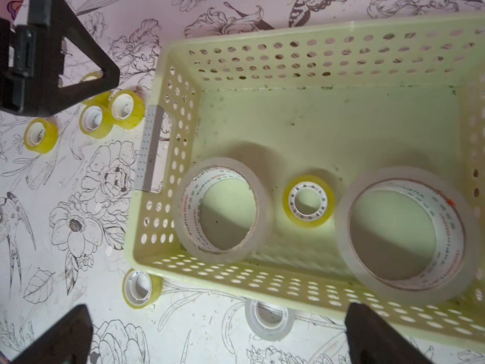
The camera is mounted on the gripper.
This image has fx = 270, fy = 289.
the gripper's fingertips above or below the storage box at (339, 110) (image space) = below
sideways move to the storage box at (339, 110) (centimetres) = 12.6 right
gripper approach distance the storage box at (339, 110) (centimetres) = 22.1
